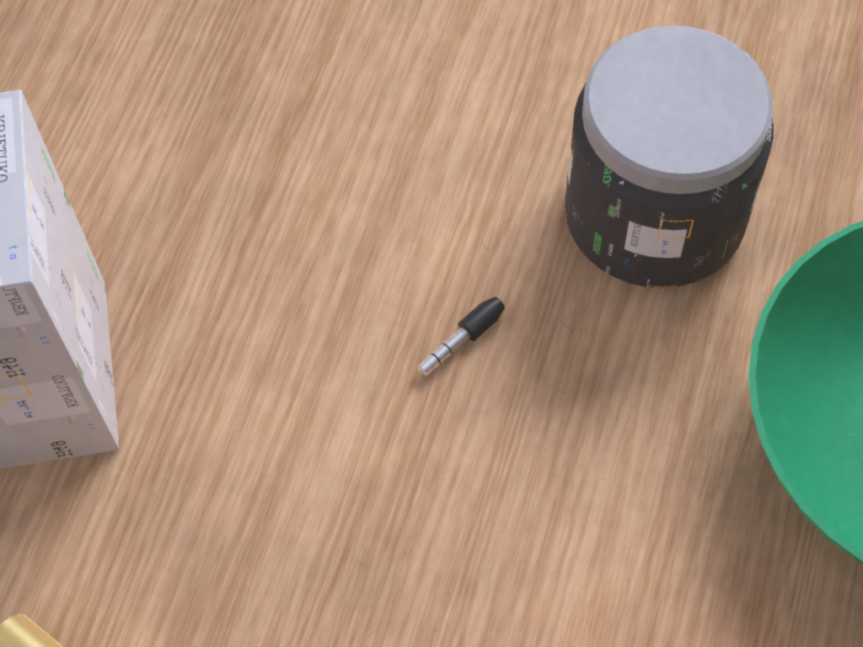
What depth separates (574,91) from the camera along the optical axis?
2.628 ft

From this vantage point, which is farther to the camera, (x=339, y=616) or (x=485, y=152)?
(x=485, y=152)

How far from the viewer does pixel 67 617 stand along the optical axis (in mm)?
679

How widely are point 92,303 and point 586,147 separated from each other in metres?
0.23

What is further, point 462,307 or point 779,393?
point 462,307

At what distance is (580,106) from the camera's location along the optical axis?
0.70 meters

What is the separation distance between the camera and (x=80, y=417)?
67.7 centimetres

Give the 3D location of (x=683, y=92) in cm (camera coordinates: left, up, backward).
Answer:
(-11.1, 10.2, -68.1)

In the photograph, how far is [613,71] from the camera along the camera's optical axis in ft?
2.25

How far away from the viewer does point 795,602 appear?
2.214 ft

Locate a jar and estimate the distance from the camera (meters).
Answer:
[667, 155], 0.666 meters

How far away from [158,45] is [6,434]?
24.5 centimetres

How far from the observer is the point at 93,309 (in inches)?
27.70

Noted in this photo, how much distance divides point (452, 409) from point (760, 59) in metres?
0.26

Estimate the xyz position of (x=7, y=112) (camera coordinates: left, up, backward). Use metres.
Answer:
(0.166, 0.083, -0.606)

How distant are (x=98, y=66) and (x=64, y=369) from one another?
0.779 ft

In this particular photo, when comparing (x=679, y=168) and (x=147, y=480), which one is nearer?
(x=679, y=168)

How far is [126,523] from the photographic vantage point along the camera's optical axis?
698mm
